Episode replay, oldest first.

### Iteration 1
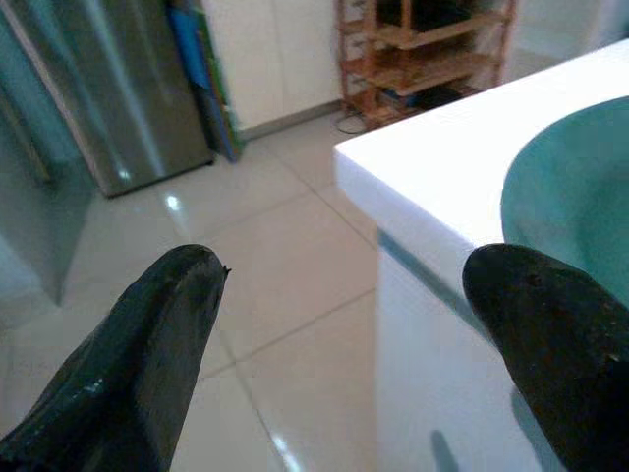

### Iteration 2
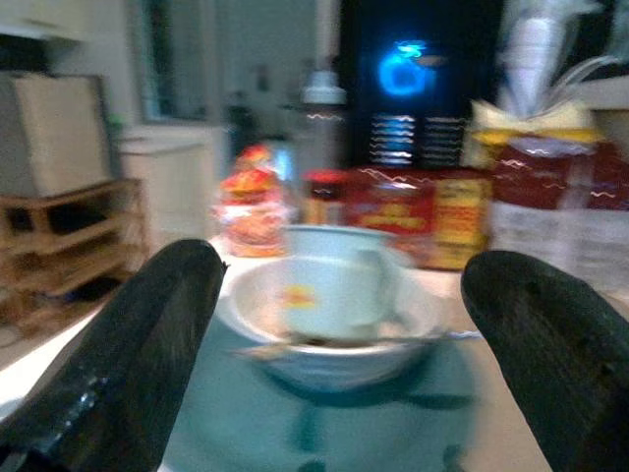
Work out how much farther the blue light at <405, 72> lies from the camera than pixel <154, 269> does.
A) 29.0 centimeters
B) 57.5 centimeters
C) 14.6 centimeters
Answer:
B
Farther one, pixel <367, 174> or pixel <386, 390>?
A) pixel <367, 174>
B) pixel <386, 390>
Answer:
A
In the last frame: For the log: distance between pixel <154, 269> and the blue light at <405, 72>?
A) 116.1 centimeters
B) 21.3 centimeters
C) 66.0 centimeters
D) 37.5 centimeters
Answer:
C
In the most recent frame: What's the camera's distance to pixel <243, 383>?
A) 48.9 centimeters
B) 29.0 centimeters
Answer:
B
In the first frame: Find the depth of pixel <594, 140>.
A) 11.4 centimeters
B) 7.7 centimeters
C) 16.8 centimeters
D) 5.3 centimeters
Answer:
C
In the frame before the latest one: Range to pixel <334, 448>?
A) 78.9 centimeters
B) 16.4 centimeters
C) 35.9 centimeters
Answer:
A
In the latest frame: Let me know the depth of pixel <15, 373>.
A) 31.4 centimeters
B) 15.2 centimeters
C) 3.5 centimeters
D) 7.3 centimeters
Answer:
A
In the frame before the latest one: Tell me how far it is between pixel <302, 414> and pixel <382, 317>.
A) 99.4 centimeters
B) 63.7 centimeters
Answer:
B
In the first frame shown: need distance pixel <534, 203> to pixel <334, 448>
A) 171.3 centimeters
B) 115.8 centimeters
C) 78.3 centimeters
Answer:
C
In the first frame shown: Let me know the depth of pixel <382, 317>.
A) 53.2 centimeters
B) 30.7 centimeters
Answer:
B
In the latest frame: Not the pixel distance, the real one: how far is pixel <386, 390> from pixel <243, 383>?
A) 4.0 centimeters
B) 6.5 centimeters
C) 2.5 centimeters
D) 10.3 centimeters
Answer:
D
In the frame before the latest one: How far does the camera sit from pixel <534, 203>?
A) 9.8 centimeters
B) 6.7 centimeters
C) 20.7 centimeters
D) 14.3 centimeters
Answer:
D
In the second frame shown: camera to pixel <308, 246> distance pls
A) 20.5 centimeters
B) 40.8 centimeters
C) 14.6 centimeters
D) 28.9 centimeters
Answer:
D
